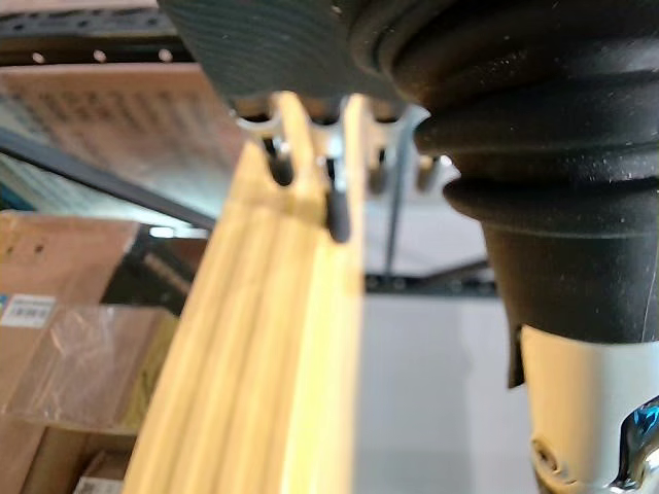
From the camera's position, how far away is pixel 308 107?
0.11m

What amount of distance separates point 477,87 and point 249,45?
0.184 ft

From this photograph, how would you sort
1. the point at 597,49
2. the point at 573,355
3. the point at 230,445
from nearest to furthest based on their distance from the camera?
the point at 597,49, the point at 573,355, the point at 230,445

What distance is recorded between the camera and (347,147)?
0.21m

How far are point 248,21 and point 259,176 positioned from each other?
97 mm

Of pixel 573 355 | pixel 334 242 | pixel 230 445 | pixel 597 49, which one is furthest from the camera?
pixel 334 242

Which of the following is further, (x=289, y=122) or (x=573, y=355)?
(x=289, y=122)

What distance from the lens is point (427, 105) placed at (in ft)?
0.23

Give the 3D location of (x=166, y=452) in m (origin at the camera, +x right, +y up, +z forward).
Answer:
(-0.063, -0.072, 0.112)

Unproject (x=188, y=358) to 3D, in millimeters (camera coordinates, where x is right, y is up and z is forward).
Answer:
(-60, -41, 123)

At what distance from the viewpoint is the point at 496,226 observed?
0.213 ft

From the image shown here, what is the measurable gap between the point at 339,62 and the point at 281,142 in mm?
57

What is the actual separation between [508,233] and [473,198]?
0.033 feet

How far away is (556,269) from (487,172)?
0.90 inches

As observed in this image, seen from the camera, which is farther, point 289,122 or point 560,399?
point 289,122

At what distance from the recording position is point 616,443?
6.8cm

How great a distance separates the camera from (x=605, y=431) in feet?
0.23

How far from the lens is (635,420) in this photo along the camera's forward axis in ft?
0.22

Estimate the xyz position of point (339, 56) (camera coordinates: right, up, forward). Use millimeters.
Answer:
(-1, 50, 78)

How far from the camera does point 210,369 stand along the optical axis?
0.391ft

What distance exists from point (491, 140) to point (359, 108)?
16.8cm

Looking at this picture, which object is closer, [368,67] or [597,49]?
[597,49]

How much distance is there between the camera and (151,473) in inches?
4.25
